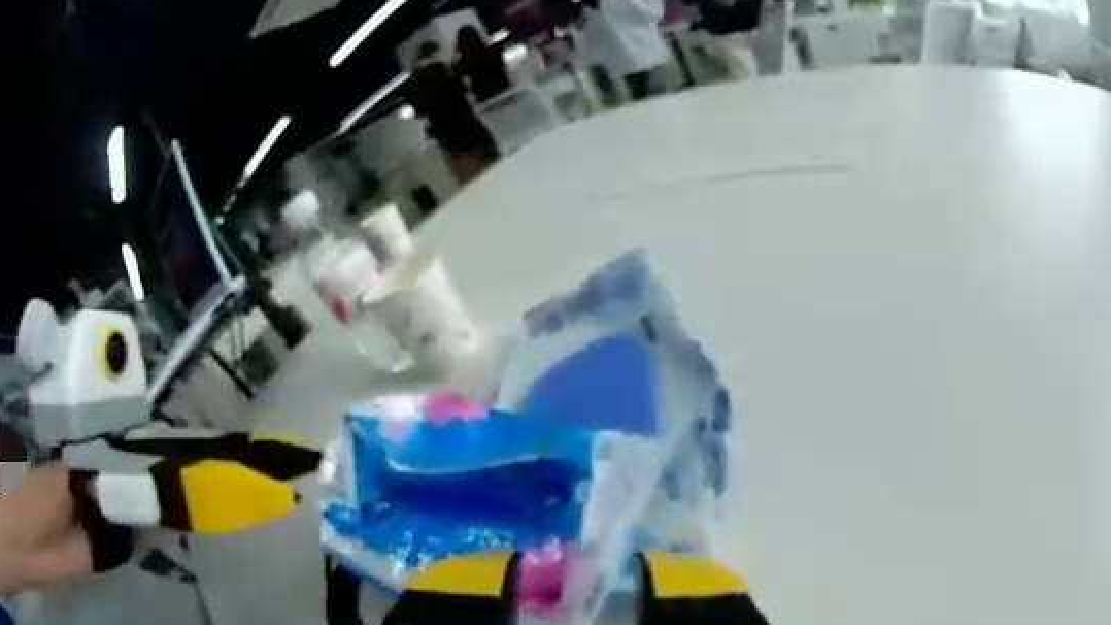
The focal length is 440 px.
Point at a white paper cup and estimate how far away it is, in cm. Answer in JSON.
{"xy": [415, 302], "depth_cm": 29.0}
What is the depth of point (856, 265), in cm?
22.8
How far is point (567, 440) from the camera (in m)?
0.141
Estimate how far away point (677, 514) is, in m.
0.167
